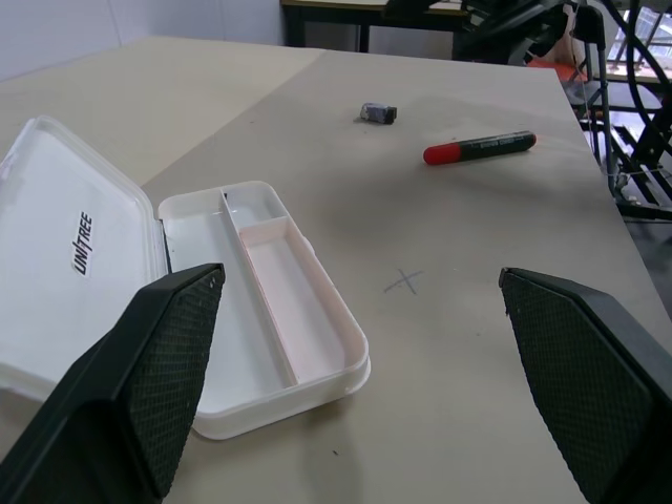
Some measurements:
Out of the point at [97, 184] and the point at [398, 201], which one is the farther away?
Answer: The point at [398, 201]
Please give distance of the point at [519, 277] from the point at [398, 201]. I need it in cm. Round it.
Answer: About 23 centimeters
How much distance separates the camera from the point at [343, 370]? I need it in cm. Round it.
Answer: About 18 centimeters
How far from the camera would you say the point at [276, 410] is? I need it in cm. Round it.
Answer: About 18 centimeters
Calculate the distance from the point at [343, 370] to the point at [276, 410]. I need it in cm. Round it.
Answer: About 3 centimeters
